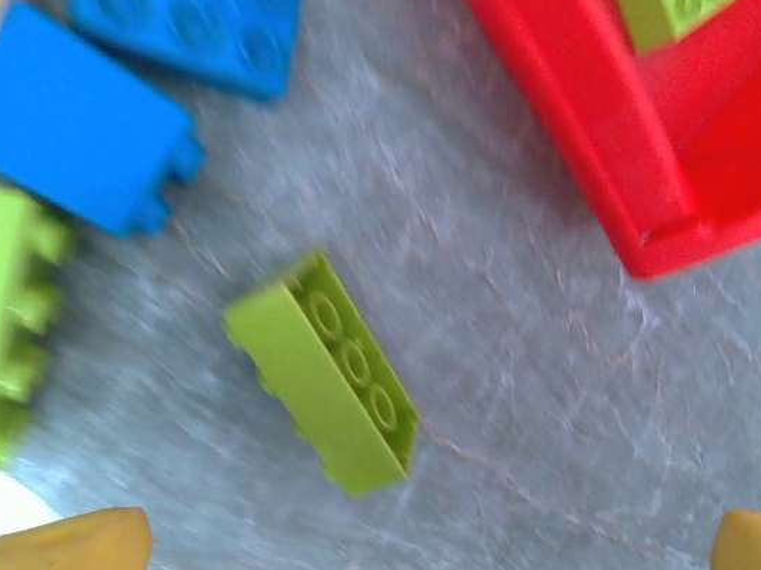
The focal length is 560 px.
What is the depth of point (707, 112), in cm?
23.0
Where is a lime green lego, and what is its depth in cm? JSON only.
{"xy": [660, 16], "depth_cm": 19.2}
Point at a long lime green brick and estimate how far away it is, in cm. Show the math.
Position in the image: (320, 360)
Edge pixels: (270, 284), (392, 483)
Size in pixels = sqrt((392 - 270)^2 + (483 - 284)^2) = 233 px
Physical size: about 6.3 cm
Distance from the camera = focal length * physical size / size in pixels = 560 * 6.3 / 233 = 15.1 cm
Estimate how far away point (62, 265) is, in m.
0.144
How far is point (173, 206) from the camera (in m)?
0.153
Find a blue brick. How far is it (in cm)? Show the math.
Position in the image: (224, 37)
Edge pixels: (100, 44), (294, 44)
Size in pixels = 294 - 100 = 194 px
Physical size: about 4.5 cm
Distance from the camera = focal length * physical size / size in pixels = 560 * 4.5 / 194 = 13.0 cm
